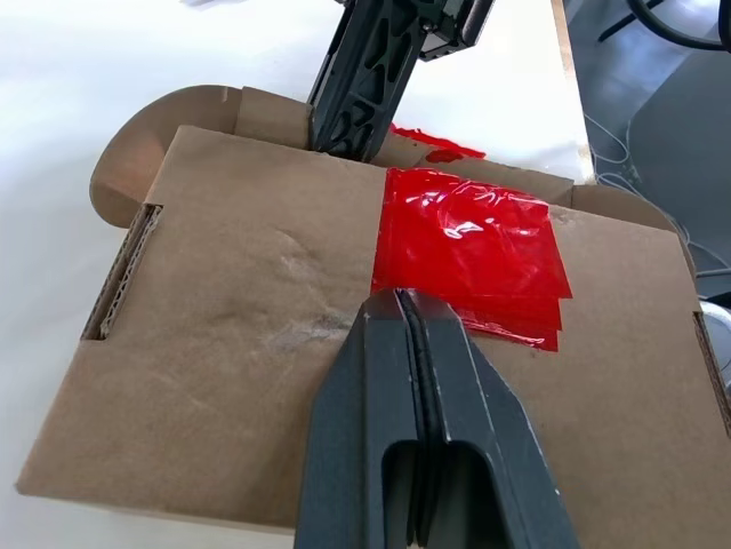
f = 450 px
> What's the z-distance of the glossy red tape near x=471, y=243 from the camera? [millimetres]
120 millimetres
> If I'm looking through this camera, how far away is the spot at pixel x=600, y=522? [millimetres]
90 millimetres
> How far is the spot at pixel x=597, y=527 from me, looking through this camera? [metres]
0.089 metres
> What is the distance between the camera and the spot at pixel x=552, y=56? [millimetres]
324 millimetres
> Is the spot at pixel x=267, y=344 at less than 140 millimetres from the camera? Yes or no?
Yes
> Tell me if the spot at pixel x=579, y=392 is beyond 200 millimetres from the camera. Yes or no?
No
